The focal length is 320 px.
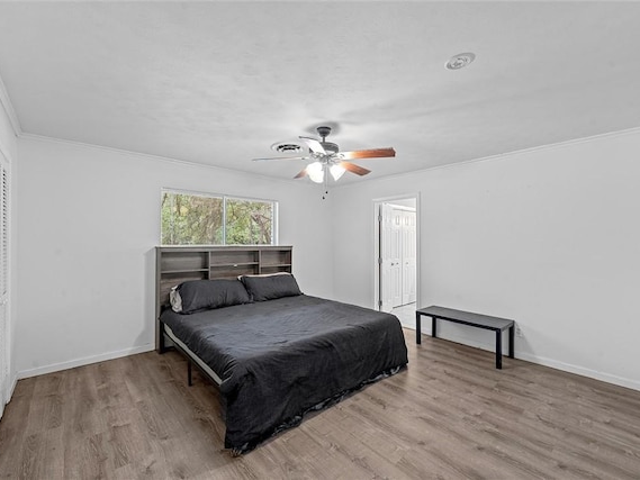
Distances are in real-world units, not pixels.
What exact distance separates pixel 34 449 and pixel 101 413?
0.48 metres

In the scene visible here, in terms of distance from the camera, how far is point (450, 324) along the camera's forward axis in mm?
4527

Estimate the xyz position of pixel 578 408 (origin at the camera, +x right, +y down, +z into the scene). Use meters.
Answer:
(2.17, 1.42, 2.78)

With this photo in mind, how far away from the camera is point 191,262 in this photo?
4.29 meters

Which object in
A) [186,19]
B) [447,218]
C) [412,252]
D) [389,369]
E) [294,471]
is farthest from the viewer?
[412,252]

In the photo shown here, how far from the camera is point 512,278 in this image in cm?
395

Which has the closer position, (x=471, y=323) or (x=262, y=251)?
(x=471, y=323)

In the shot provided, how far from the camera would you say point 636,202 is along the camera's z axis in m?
3.13

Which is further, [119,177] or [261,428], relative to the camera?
[119,177]

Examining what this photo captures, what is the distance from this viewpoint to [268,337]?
2.79 m

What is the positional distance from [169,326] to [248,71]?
2845 mm

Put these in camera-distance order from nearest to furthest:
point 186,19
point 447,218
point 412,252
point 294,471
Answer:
point 186,19 → point 294,471 → point 447,218 → point 412,252

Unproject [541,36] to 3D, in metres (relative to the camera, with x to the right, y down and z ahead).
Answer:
(1.15, -1.06, 1.71)

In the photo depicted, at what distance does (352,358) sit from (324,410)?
0.53m

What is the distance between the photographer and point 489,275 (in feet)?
13.6

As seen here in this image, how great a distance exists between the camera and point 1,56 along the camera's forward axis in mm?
1822

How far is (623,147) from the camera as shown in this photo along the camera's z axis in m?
3.19

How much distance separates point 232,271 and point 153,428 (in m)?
2.50

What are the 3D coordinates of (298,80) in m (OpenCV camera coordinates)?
(-0.14, -1.05, 2.11)

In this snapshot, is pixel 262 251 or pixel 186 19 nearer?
pixel 186 19

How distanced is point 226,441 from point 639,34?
131 inches

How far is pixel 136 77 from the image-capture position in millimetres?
2047

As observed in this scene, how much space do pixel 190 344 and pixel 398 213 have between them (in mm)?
4536
